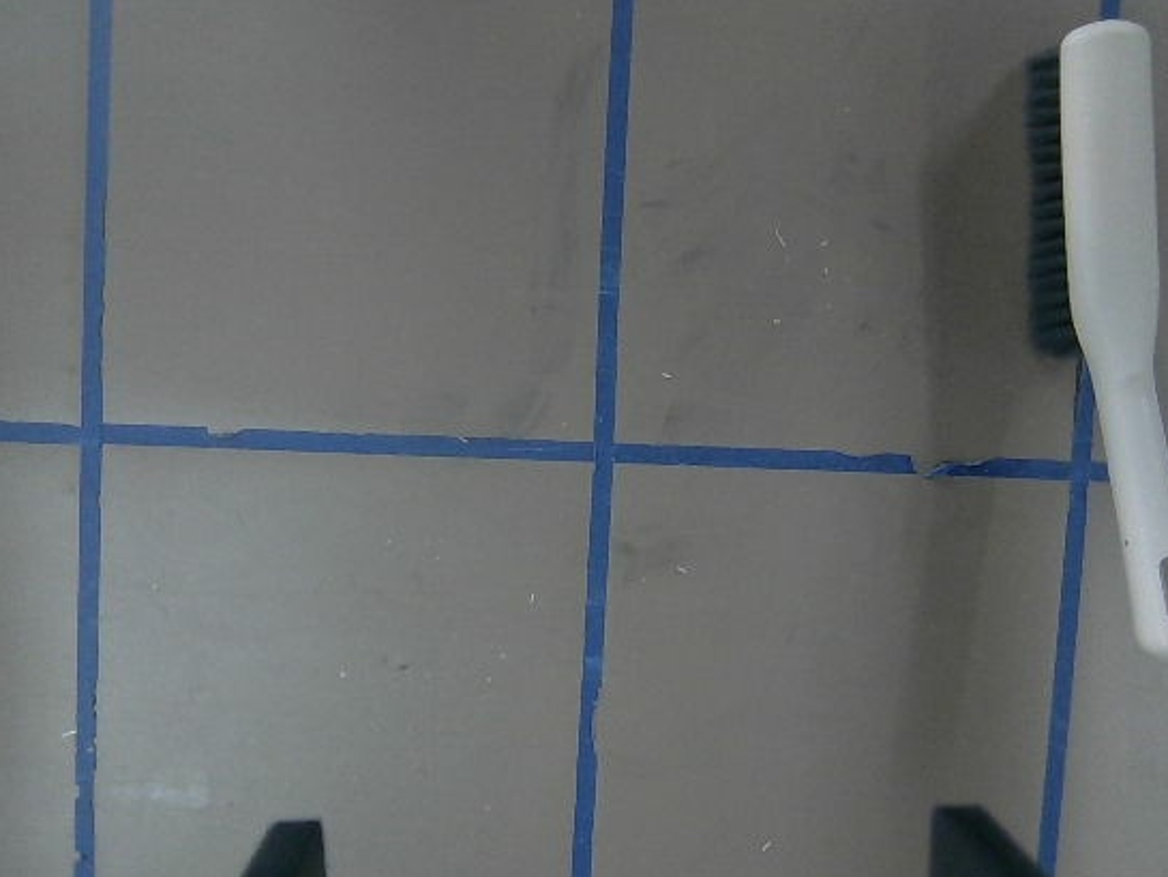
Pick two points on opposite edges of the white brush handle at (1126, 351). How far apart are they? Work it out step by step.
Real size ≈ 26.7 cm
Endpoints: (1096, 25), (1154, 652)
Size in the image = √((1154 − 1096)² + (652 − 25)²) = 630 px
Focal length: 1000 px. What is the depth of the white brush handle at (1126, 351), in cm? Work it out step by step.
Depth = focal length × real size / size in the image = 1000 × 26.7 / 630 = 42.4 cm
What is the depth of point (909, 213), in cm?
47.8
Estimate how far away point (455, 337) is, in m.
0.475
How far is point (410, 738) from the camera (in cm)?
48.9
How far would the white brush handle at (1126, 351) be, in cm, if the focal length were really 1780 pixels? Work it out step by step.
Depth = focal length × real size / size in the image = 1780 × 26.7 / 630 = 75.4 cm
